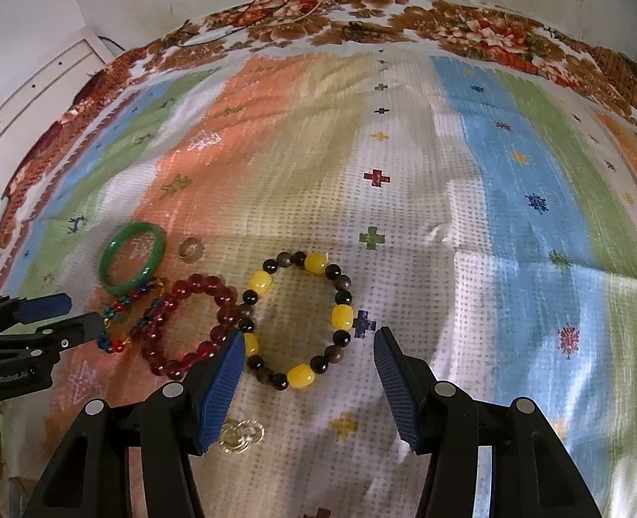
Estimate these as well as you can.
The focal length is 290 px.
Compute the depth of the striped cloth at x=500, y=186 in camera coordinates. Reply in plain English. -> About 0.192 meters.
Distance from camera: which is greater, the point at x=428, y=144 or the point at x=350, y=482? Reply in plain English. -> The point at x=428, y=144 is further away.
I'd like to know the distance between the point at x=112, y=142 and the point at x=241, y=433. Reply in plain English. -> They're about 0.470 meters apart.
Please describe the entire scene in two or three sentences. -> A striped cloth in orange, green, blue and white, decorated with small cross and snowflake motifs, is spread over a floral fabric. Beaded bracelets, a green bangle and some small rings rest on its left and central areas. Black gripper fingers with blue pads extend into view from the bottom, and another black device is partly visible at the left edge.
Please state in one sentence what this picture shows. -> The picture shows several pieces of jewellery, including bracelets and a bangle, lying on a multicoloured striped cloth in front of black gripper fingers.
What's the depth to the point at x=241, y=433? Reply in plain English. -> I'd say 0.130 meters.
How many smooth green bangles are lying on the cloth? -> There is one smooth green bangle.
